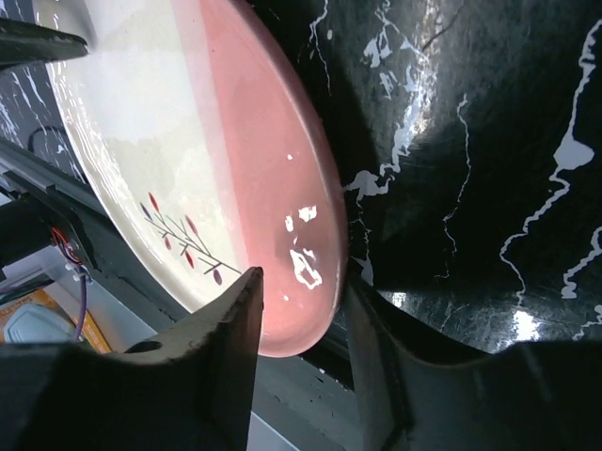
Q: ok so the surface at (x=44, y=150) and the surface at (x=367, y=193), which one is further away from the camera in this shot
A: surface at (x=44, y=150)
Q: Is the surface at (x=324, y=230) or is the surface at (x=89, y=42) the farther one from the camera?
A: surface at (x=89, y=42)
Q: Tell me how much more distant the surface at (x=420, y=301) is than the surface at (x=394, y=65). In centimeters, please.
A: 3.6
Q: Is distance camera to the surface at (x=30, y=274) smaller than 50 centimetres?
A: no
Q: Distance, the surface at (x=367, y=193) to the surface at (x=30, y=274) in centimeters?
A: 81.6
